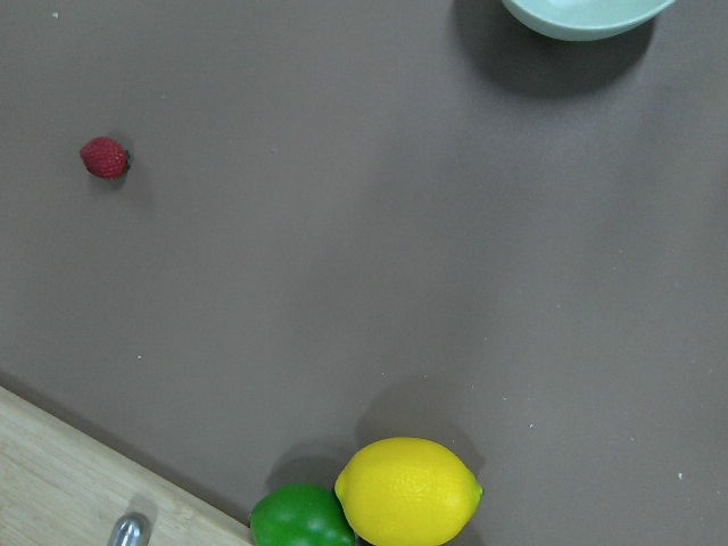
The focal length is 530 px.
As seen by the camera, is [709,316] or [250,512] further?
[250,512]

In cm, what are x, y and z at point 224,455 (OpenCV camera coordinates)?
(-10.6, 13.8, 39.5)

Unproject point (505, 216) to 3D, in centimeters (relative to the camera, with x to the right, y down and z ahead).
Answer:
(9.7, -3.8, 36.6)

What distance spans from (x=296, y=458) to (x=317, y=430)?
27mm

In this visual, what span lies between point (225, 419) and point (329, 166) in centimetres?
20.4

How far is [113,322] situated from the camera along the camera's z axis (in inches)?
16.30

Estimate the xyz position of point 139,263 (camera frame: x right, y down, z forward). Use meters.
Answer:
(-0.177, -0.006, 0.412)

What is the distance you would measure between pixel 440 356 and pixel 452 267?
63 millimetres

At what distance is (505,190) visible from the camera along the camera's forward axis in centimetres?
36.6

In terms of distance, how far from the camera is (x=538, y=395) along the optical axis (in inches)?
14.13

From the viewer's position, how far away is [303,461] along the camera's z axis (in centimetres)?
38.5

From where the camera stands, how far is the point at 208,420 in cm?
39.8

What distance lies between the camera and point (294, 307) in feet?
1.278

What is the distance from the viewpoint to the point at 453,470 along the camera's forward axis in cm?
32.3

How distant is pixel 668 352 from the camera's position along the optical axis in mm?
346

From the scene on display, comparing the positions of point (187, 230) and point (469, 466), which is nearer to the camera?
point (469, 466)

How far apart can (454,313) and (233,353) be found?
167 mm

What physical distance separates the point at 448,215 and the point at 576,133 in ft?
0.334

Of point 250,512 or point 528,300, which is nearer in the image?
point 528,300

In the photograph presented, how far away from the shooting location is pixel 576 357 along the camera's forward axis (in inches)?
13.99
